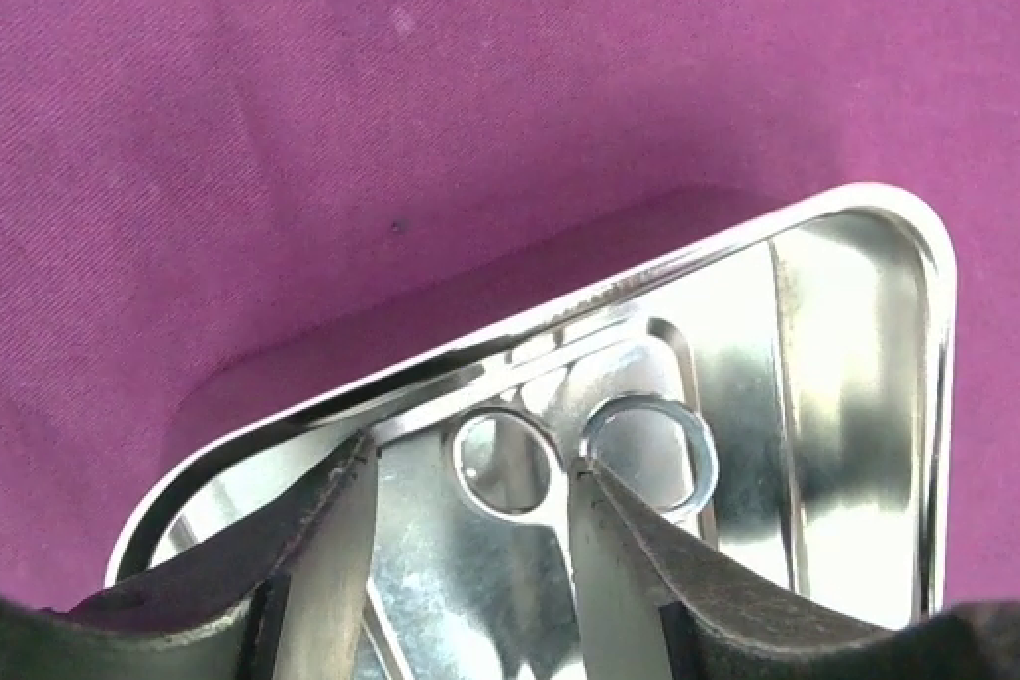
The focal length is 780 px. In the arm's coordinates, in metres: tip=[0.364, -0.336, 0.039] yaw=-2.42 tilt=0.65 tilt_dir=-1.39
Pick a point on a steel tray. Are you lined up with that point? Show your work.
Steel tray: at (896, 214)
Spot straight below the gripper: (444, 435)
Gap right in the image: about 0.068 m
Gap up in the image: about 0.049 m
Image right, in the arm's axes = (cos(yaw), sin(yaw)) = (cos(-2.42), sin(-2.42)) = (-0.751, -0.661)
Image up, in the arm's axes = (-sin(yaw), cos(yaw)) = (0.661, -0.751)
Move = gap right * image right + gap up * image up = 0.068 * (-0.751, -0.661) + 0.049 * (0.661, -0.751) = (-0.019, -0.082) m
Goal = tip + move = (0.364, -0.336) + (-0.019, -0.082) = (0.345, -0.418) m
Length of the move = sqrt((-0.019)^2 + (-0.082)^2) = 0.084 m
Lined up (within 0.02 m)? 0.084 >= 0.02, so no
